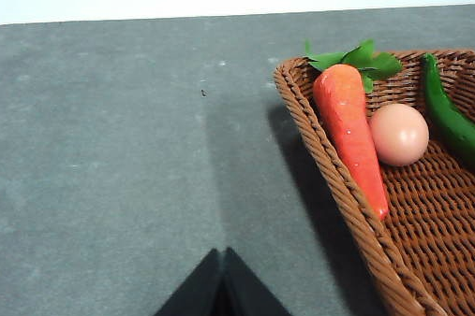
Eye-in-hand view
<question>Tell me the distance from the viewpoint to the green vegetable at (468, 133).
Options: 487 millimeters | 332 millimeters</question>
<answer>332 millimeters</answer>
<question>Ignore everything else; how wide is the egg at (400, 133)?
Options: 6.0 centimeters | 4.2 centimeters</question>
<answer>4.2 centimeters</answer>
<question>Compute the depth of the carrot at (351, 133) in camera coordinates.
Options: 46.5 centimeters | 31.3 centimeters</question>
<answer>31.3 centimeters</answer>
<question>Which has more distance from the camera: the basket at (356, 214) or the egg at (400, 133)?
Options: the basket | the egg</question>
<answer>the egg</answer>
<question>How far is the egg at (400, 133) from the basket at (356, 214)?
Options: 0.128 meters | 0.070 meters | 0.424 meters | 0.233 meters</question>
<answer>0.128 meters</answer>
